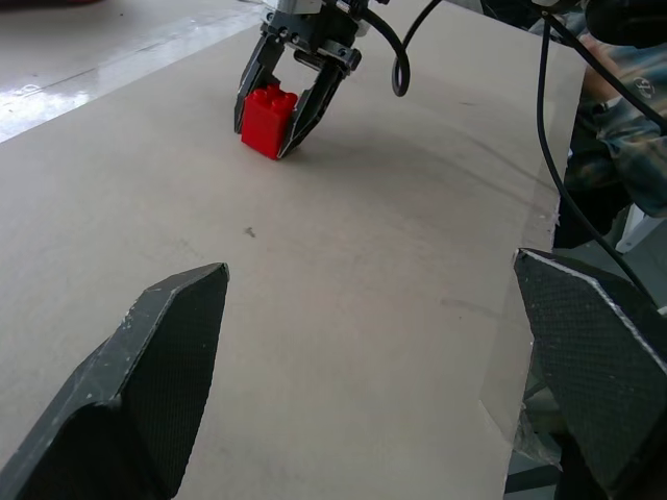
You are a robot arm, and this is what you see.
Question: For this image, determine the depth of the red cube located at 269,120.
A) 18 in B) 11 in C) 44 in D) 28 in
Answer: B

Question: Tell me the distance from the viewpoint to the surface at 317,157.
A) 12 in B) 8 in C) 28 in D) 18 in
Answer: A

Question: Please report the distance between the lens and the surface at 408,294.
A) 9 in B) 5 in
Answer: A

Question: How far is the red cube located at 269,120 from the surface at 584,169?
A) 21 in B) 30 in C) 10 in D) 15 in
Answer: B

Question: In terms of depth, which comes first from the camera: the surface at 343,439 or the surface at 536,339?
A) the surface at 536,339 B) the surface at 343,439
Answer: A

Question: Is the surface at 455,278 farther from the camera than the surface at 584,169?
A) Yes B) No
Answer: B

